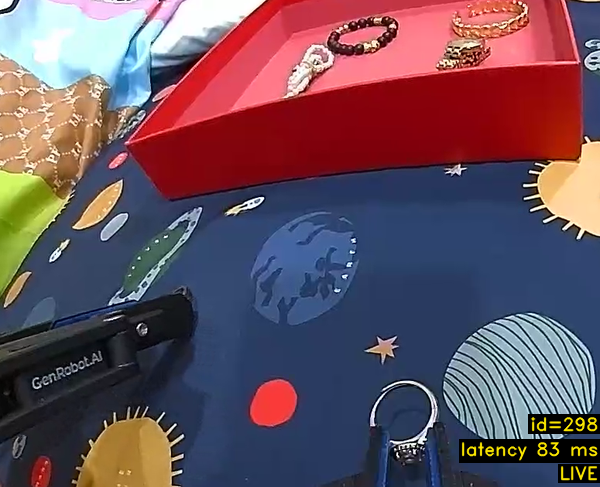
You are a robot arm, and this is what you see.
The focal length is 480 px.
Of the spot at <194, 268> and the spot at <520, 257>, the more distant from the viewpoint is the spot at <194, 268>.
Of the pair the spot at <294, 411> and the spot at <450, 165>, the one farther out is the spot at <450, 165>.
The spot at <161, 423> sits 18.5 cm from the camera.
